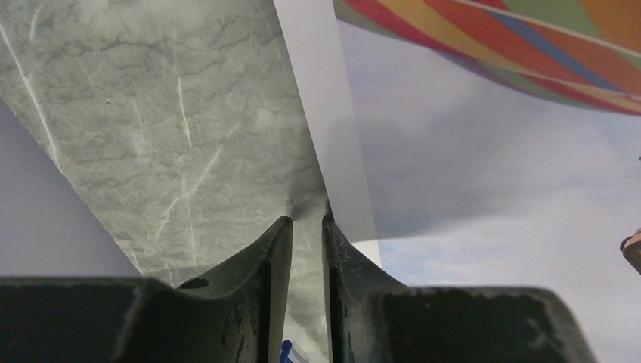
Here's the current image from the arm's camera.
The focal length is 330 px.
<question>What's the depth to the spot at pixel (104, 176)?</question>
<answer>About 0.170m.</answer>
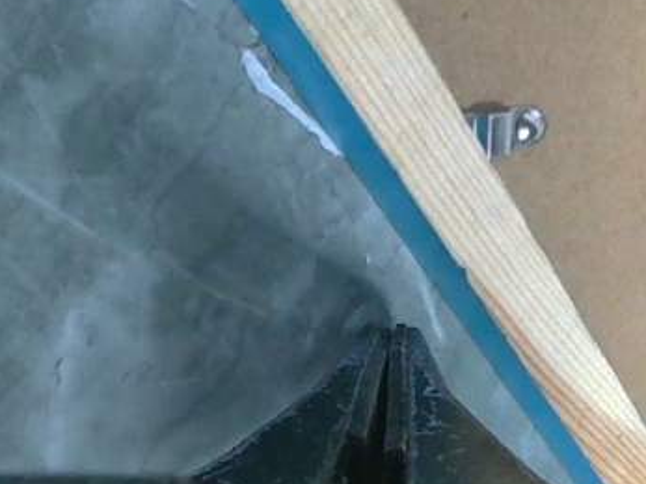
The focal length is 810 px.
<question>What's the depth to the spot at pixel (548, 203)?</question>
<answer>About 0.151m.</answer>
